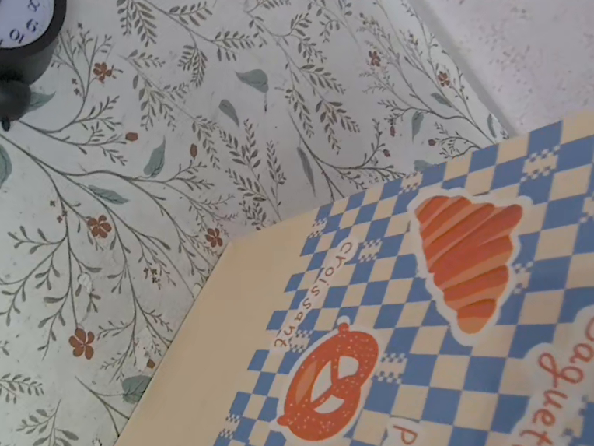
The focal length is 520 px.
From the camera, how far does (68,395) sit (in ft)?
0.981

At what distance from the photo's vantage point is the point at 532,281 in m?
0.193

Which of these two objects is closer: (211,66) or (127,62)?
(127,62)

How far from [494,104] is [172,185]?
1.375 feet

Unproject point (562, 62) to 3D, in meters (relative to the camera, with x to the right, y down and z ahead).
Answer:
(0.251, -0.142, 0.619)

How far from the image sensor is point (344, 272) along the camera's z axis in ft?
0.872

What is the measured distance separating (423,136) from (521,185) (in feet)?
1.120

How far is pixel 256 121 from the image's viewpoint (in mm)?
439

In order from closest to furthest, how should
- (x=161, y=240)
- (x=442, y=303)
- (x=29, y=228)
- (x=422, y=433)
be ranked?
1. (x=422, y=433)
2. (x=442, y=303)
3. (x=29, y=228)
4. (x=161, y=240)

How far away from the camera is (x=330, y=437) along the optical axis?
20.3 cm

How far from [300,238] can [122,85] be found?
170mm

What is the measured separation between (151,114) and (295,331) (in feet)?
0.660

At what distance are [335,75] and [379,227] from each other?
264mm

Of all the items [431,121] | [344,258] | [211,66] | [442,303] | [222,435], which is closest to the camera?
[442,303]

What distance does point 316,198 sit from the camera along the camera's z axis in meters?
0.462

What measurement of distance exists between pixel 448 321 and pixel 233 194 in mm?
236

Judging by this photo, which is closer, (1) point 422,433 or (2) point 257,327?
(1) point 422,433

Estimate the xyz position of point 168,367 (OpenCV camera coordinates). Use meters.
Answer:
(-0.086, 0.090, 0.328)

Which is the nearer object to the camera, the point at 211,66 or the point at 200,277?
the point at 200,277

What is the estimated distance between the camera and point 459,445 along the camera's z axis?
169mm

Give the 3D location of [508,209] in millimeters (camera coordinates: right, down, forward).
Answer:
(75, -3, 221)

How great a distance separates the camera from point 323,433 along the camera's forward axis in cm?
20.6

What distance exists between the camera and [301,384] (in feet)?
0.765
